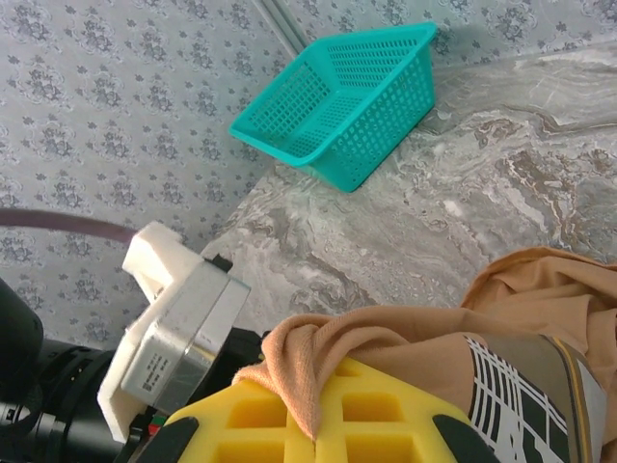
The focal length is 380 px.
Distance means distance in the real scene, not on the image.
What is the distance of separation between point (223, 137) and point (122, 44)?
22.9 cm

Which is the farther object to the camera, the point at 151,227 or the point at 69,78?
the point at 69,78

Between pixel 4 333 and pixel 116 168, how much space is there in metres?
0.58

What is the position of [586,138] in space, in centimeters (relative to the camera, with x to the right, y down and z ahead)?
(27.3, -9.2, 36.8)

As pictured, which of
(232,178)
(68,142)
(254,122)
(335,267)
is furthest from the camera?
(232,178)

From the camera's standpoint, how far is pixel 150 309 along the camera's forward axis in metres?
0.13

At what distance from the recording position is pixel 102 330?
2.299 feet

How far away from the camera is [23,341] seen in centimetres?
15.7

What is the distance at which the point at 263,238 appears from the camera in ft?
2.00

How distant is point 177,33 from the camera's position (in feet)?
2.21

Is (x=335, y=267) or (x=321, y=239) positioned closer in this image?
(x=335, y=267)

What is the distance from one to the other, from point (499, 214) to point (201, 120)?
1.872ft

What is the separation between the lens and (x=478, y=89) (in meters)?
0.52

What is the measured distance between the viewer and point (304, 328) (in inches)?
3.38

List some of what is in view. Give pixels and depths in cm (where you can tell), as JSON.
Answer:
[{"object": "basket", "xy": [346, 105], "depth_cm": 71.5}, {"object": "cloth", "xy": [405, 333]}]

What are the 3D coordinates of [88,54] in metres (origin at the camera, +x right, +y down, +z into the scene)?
(-0.358, -0.287, 0.603)

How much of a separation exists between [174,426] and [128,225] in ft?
2.31

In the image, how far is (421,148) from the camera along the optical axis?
511 mm
